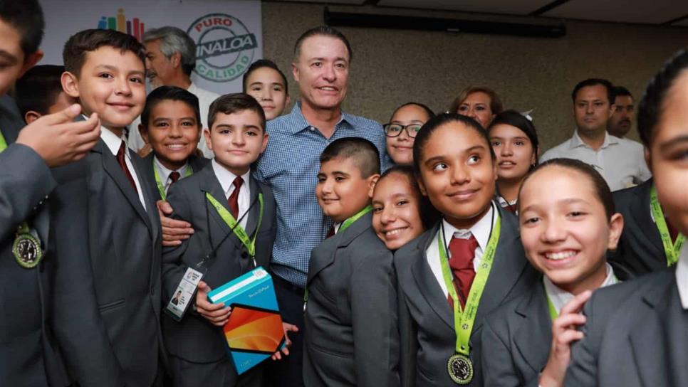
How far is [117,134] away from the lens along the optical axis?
1884 millimetres

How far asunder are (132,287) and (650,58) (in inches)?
265

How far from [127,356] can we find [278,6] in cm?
408

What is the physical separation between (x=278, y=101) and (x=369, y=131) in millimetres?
1086

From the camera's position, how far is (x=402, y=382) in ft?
5.98

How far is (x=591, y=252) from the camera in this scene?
1341mm

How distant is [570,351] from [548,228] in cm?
34

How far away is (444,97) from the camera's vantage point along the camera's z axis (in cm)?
564

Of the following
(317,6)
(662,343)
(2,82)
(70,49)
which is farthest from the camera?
(317,6)

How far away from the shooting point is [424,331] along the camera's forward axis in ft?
5.49

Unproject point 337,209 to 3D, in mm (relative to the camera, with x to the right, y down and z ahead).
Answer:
(-27, 71, 2232)

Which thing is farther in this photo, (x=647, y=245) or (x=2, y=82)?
(x=647, y=245)

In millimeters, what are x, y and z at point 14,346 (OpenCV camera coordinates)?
(-847, 395, 1298)

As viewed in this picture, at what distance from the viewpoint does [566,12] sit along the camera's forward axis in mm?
5539

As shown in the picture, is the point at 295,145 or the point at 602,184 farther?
the point at 295,145

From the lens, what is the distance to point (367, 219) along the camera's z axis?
7.00 ft

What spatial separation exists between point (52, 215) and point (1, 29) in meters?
0.52

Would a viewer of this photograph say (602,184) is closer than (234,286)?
Yes

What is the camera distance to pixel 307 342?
2.13 m

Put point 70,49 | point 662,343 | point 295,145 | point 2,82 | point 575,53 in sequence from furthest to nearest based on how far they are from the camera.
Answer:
1. point 575,53
2. point 295,145
3. point 70,49
4. point 2,82
5. point 662,343

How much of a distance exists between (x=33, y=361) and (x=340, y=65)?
1829 millimetres

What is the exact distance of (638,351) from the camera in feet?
3.07

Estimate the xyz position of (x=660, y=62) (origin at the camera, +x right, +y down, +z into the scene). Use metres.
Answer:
(3.97, -1.65, 6.33)
